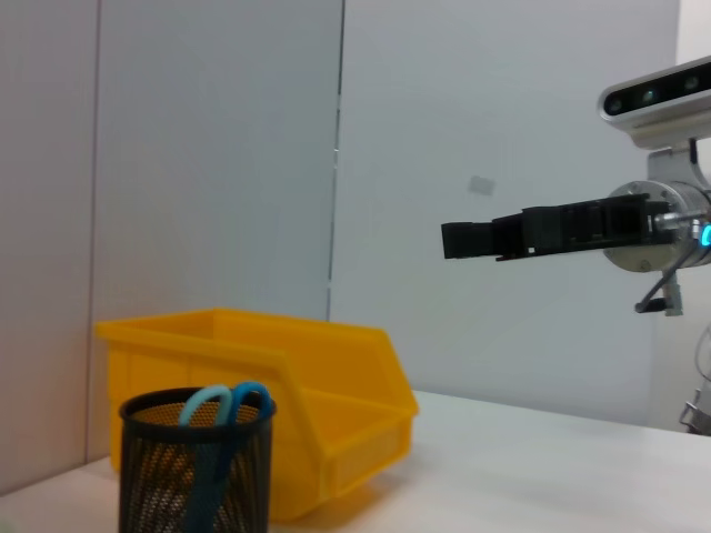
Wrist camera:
Checking: how far is the bin @ x=278, y=372 from my camera right now in centimeters?
44.1 cm
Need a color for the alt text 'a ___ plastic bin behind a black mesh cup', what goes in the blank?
Yellow
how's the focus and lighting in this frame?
It's brightly lit but a bit soft, with the white tabletop looking washed out.
For the spot at x=486, y=394 and the spot at x=40, y=189, which is farther from the camera?
the spot at x=486, y=394
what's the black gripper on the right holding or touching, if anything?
Nothing, it's in the air clear of the table and the objects.
